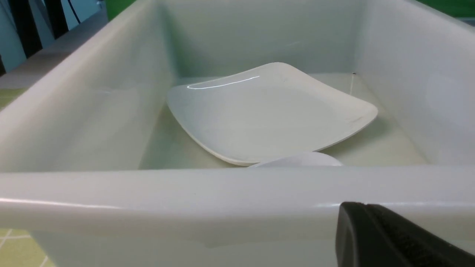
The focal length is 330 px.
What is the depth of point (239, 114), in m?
0.489
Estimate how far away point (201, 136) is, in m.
0.441
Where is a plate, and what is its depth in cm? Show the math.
Pixel: (262, 114)
Endpoints: (185, 130), (348, 94)
Size in pixels = √((348 - 185)² + (130 - 94)²) = 167 px
Actual size ≈ 24.2 cm
Depth = focal length · actual size / size in pixels = 330 · 24.2 / 167 = 47.8 cm
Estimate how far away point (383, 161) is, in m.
0.389
